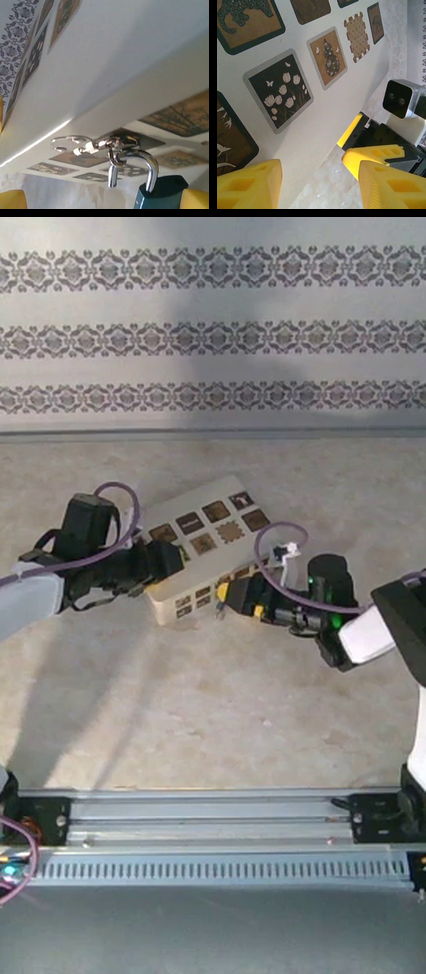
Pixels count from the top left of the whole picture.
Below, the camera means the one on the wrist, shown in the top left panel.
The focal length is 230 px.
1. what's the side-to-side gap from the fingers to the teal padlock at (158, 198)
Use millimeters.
right 25 millimeters
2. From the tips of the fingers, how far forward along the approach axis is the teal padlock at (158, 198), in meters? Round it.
about 0.01 meters
